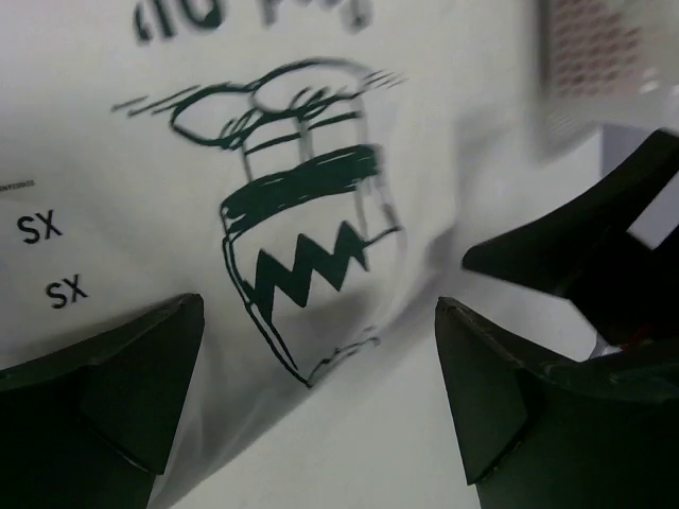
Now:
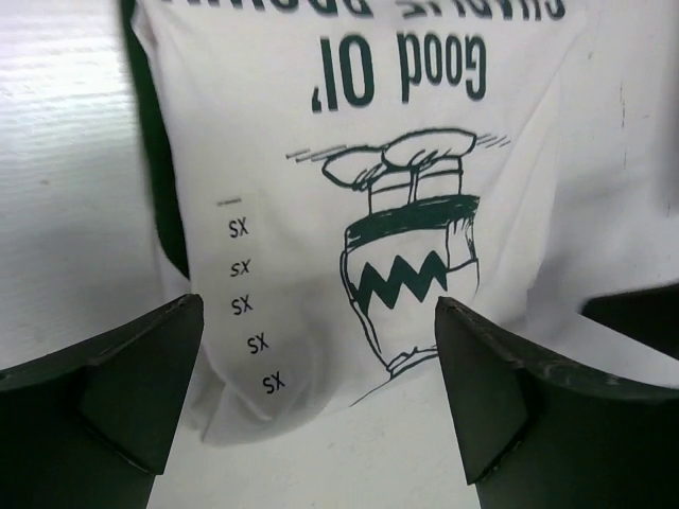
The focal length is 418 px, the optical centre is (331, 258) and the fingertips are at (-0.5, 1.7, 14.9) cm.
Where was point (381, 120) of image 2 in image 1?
[241, 49]
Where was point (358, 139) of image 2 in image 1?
[214, 77]
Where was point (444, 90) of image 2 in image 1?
[319, 10]
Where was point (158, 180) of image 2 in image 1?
out of view
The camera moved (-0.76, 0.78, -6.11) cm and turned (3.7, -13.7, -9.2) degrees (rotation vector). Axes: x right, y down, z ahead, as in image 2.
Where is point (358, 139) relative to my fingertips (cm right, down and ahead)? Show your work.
Match in image 1: (214, 77)
Lens distortion: small
Corrected for the turn = (214, 77) rotated by (-3.7, 13.7, 9.2) degrees = (344, 105)
Disparity in y = 105 - 139 = -34 px
Pixels from centre = 105 - 258 = -153 px
Depth = (focal length × move down - pixels from centre × move ahead) / disparity = (418 × 0.78 - (-153) × (-6.11)) / (-34) = (326.04 - 934.83) / (-34) = -608.79 / (-34) = 17.9 cm
Right of the camera = (x - centre x) × depth / focal length = (358 - 331) × 17.9 / 418 = 1.2 cm
Down from the camera = (y - centre y) × depth / focal length = (139 - 258) × 17.9 / 418 = -5.1 cm
Offset = (right, down, depth) - fingertips = (1.2, -5.1, 17.9) - (-0.5, 1.7, 14.9) = (1.7, -6.8, 3.0) cm
If I closed now, would that point be between the fingertips? no
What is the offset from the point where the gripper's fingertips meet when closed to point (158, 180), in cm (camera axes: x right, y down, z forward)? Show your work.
Match in image 1: out of view, so can't triangulate
Estimated depth ≈ 18.5 cm
Right of the camera = (x - centre x) × depth / focal length = (158 - 331) × 18.5 / 418 = -7.7 cm
Down from the camera = (y - centre y) × depth / focal length = (180 - 258) × 18.5 / 418 = -3.5 cm
Offset = (right, down, depth) - fingertips = (-7.7, -3.5, 18.5) - (-0.5, 1.7, 14.9) = (-7.2, -5.2, 3.6) cm
If I closed now, would that point be between the fingertips? no
